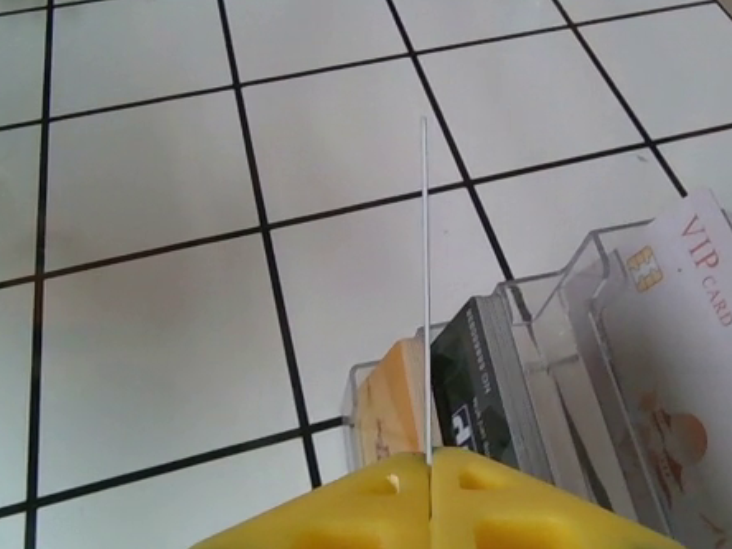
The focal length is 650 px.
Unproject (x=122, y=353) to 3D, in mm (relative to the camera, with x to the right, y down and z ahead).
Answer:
(-99, 32, 275)

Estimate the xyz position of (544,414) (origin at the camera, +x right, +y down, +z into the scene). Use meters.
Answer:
(0.050, 0.039, 0.181)

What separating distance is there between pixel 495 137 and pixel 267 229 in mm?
125

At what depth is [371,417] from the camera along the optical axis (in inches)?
9.03

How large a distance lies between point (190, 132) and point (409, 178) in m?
0.117

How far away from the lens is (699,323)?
0.162 m

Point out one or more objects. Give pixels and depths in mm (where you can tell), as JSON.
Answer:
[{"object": "clear plastic box", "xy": [632, 375]}, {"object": "thin white credit card", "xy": [426, 294]}, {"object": "white VIP card", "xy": [714, 409], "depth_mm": 154}]

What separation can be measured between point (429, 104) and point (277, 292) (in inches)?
5.31

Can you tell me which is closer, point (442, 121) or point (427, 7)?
point (442, 121)

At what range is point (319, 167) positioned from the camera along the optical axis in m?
0.325

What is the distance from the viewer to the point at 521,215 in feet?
0.993

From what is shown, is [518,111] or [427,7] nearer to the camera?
[518,111]

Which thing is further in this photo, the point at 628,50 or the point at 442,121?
the point at 628,50

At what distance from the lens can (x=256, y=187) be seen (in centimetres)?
32.0

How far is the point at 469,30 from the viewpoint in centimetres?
37.7

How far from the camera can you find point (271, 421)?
0.843ft

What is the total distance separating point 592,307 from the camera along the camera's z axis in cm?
18.7

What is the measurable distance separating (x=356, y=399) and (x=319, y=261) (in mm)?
71
